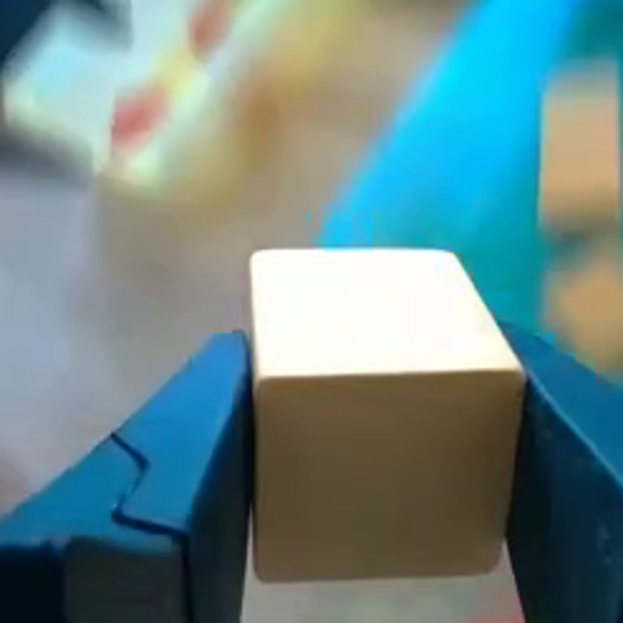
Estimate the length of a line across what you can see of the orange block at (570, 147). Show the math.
Physical size ≈ 3.2 cm
Endpoints: (541, 147), (621, 147)
Apparent size = 621 - 541 = 80 px
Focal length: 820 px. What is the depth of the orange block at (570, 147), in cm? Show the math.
Distance from the camera = focal length × physical size / apparent size = 820 × 3.2 / 80 = 32.8 cm
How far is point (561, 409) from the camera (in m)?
0.079
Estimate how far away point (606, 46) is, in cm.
35.7
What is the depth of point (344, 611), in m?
0.289
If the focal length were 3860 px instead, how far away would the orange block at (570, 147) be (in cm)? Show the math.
Distance from the camera = focal length × physical size / apparent size = 3860 × 3.2 / 80 = 154.4 cm
